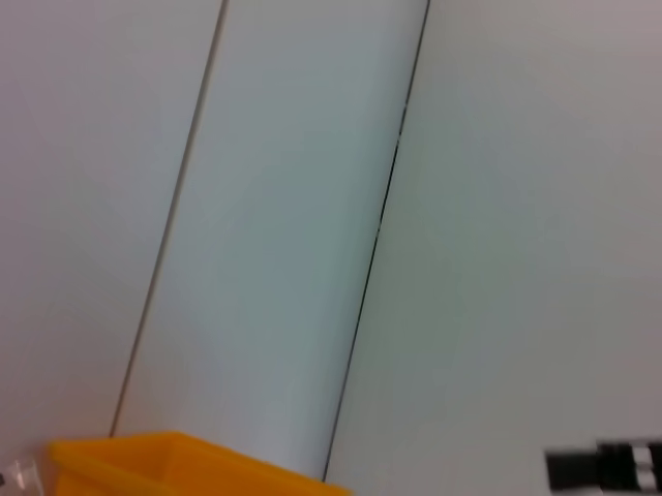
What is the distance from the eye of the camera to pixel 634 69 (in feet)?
2.458

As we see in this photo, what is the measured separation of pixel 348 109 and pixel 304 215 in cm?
14.8

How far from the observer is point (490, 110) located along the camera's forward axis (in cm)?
82.2

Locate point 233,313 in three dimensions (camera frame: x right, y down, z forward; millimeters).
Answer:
(-88, 61, 612)

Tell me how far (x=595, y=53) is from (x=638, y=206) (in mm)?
200

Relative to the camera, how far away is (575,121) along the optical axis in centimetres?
76.8

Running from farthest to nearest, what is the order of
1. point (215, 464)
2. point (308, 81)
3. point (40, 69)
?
1. point (308, 81)
2. point (215, 464)
3. point (40, 69)

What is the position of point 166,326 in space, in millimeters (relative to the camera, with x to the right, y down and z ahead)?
(-135, 64, 537)

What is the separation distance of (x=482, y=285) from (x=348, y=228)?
18.0 centimetres

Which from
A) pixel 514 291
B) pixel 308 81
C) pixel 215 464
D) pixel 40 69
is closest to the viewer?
pixel 40 69

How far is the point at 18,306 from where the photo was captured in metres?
0.422

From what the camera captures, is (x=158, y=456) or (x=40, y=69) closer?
(x=40, y=69)

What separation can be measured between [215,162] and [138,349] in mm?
174

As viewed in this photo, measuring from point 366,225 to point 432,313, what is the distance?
14.3 centimetres

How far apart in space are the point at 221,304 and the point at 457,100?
451mm

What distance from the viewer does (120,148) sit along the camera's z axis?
471 millimetres

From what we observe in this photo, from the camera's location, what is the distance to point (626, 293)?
2.319ft

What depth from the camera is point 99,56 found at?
17.55 inches

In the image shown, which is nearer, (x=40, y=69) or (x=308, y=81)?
(x=40, y=69)

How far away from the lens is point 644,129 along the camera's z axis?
0.730 meters

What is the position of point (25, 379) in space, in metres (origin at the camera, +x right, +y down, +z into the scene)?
(-0.204, 0.088, 0.434)

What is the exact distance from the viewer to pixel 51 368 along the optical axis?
450 millimetres

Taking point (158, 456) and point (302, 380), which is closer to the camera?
point (158, 456)
